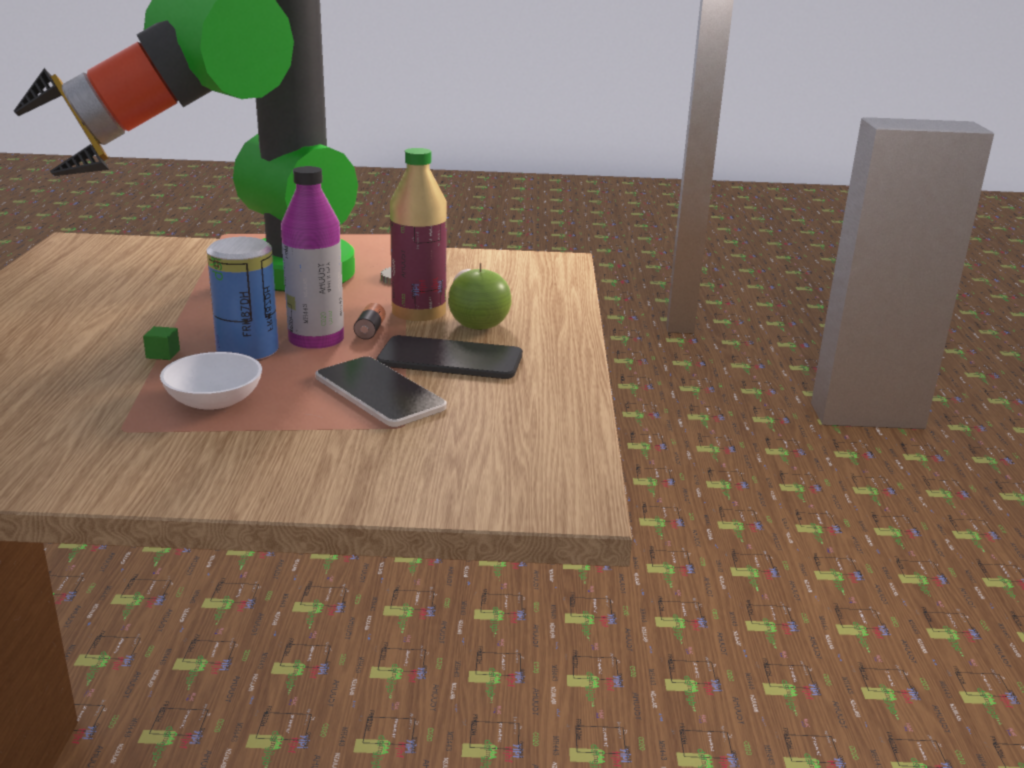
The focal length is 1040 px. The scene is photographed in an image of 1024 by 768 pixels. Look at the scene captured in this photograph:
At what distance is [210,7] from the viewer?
101.6 cm

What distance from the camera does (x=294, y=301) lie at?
3.708 feet

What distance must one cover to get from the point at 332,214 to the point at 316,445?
0.285 m

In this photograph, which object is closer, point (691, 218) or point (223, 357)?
point (223, 357)

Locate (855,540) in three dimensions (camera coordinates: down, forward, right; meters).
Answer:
(0.382, 2.534, 0.839)

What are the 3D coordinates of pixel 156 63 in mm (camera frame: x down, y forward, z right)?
(-323, 1045, -358)

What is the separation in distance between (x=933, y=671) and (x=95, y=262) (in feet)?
5.764

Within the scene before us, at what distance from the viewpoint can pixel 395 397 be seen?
1.029 metres

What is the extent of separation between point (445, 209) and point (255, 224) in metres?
3.679

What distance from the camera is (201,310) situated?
1240mm

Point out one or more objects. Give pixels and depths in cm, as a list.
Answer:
- cube (161, 343): 110.1 cm
- bowl (211, 379): 105.3 cm

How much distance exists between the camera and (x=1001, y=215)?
5.226m

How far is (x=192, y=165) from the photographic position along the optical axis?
5.590m

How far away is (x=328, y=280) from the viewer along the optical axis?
1.123 meters

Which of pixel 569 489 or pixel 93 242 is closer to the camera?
pixel 569 489

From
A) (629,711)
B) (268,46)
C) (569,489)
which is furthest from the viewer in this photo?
(629,711)

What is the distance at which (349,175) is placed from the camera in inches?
50.99

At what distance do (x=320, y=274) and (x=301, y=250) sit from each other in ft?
0.108
